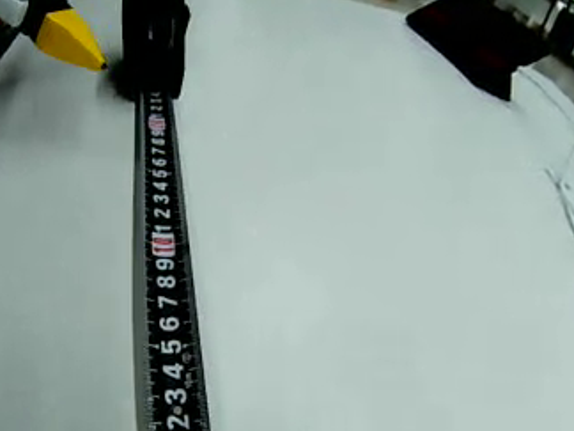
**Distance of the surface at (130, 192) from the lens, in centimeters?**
~18.9 cm

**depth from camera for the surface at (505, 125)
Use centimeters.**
~37.2 cm

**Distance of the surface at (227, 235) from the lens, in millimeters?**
~184 mm

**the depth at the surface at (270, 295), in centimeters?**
~16.8 cm

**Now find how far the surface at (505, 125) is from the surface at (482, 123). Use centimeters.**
~5.1 cm

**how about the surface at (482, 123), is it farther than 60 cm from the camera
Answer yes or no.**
No

